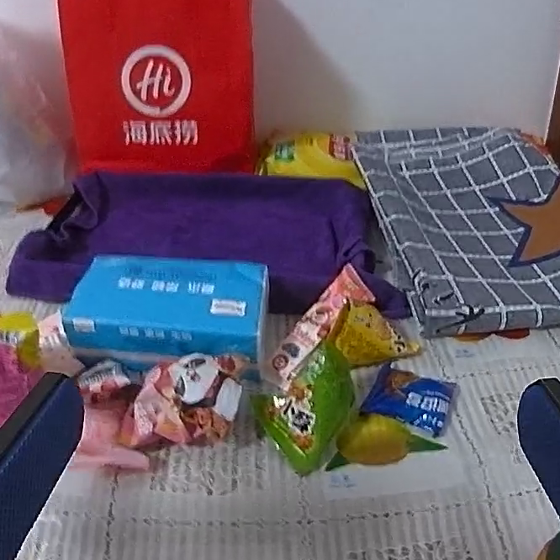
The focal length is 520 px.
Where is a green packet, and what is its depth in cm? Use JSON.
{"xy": [305, 420], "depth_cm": 32.6}
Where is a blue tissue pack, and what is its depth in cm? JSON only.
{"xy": [137, 313], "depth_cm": 37.2}
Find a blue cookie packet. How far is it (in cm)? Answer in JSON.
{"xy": [417, 400], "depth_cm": 35.9}
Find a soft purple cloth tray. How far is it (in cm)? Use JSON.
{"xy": [296, 225], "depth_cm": 58.3}
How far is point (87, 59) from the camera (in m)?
0.551
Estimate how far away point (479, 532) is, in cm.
27.4
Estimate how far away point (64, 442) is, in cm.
9.5
